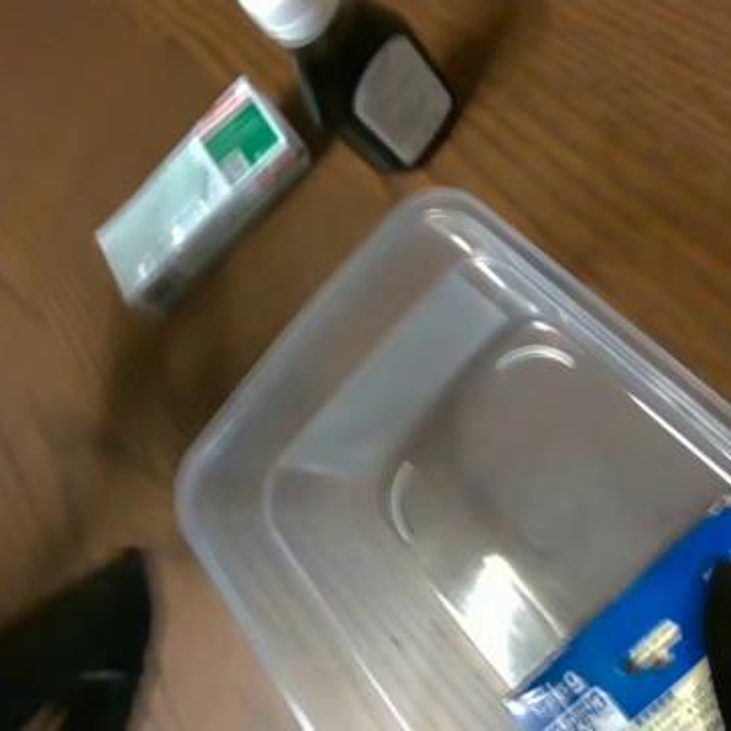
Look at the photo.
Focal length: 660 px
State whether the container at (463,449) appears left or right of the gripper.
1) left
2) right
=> 2
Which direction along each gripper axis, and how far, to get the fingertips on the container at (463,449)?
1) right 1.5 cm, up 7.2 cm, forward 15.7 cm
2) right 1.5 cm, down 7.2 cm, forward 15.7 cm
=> 2
